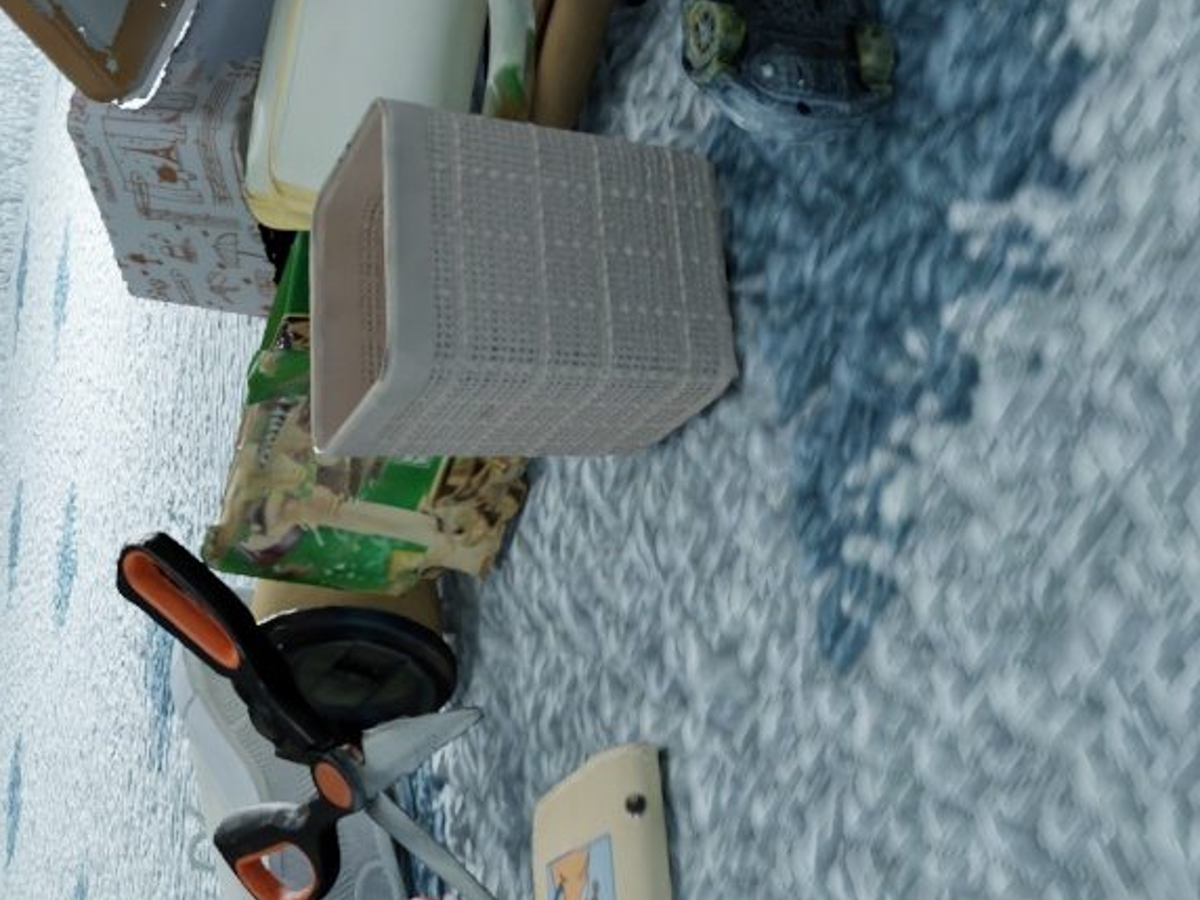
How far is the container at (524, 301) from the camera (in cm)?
59.0
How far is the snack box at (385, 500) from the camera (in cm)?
75.7
